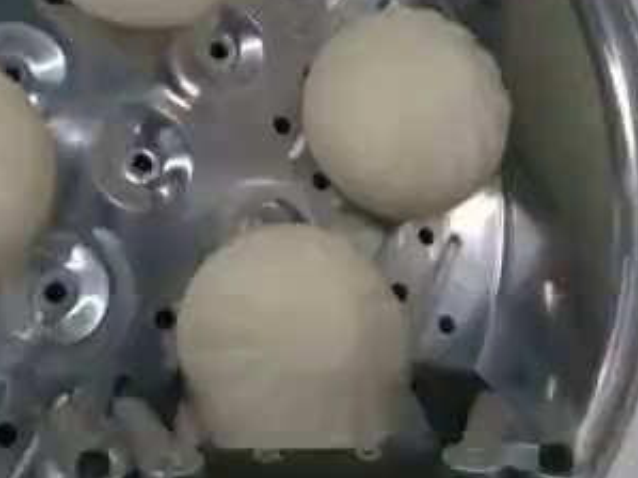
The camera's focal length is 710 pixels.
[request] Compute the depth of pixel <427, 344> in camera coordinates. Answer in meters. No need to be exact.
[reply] The camera is 0.26 m from pixel <427, 344>.
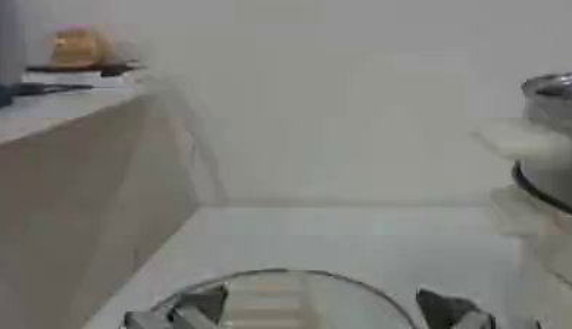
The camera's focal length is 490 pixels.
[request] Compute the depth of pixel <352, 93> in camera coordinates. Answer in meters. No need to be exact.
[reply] The camera is 0.73 m from pixel <352, 93>.
